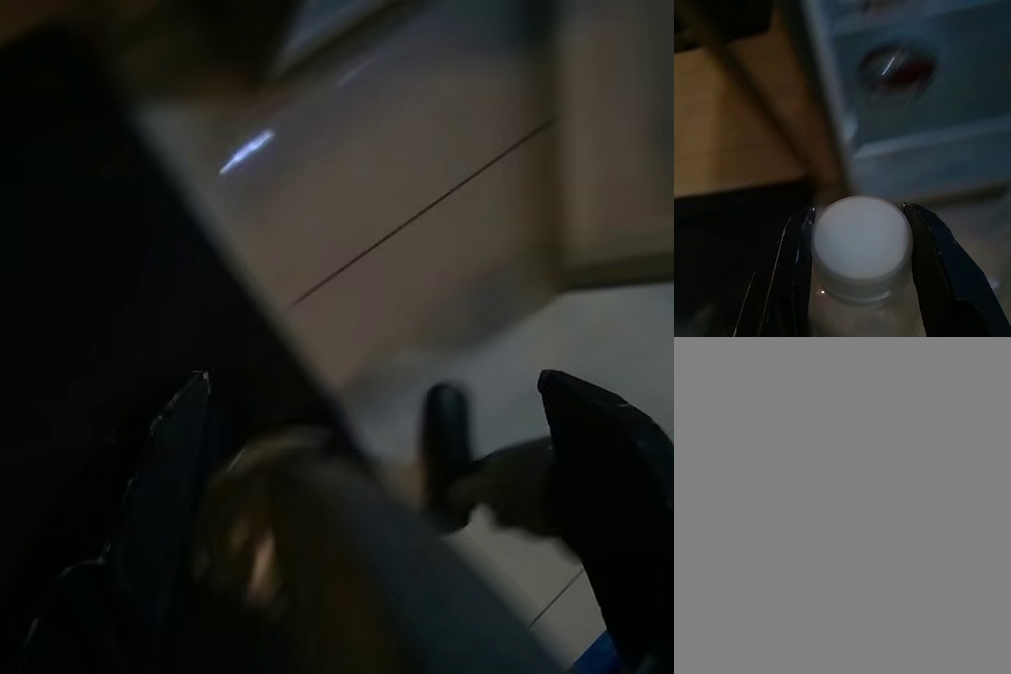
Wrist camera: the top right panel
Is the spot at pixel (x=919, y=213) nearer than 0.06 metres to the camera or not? No.
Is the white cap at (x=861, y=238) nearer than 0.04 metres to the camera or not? No.
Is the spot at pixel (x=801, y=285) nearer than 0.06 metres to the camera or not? No.
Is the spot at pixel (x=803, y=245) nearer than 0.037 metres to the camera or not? No.
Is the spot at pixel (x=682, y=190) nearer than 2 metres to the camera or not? Yes.
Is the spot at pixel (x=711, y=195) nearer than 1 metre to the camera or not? Yes.
